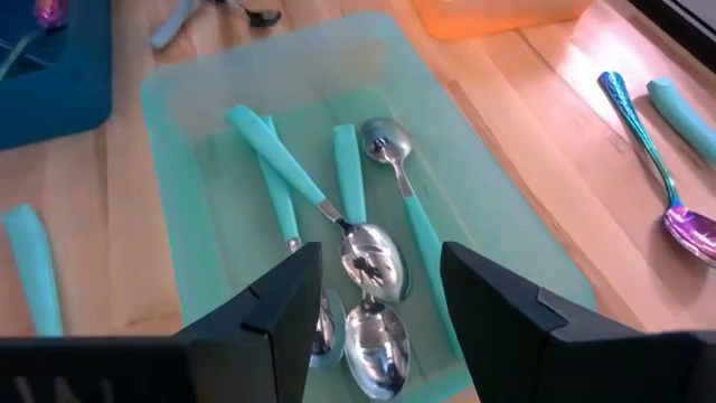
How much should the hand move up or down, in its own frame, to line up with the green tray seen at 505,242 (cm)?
6.1 cm down
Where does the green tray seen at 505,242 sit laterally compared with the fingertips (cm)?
9.4 cm to the right
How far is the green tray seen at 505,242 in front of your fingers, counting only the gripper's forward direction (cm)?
Approx. 13.3 cm
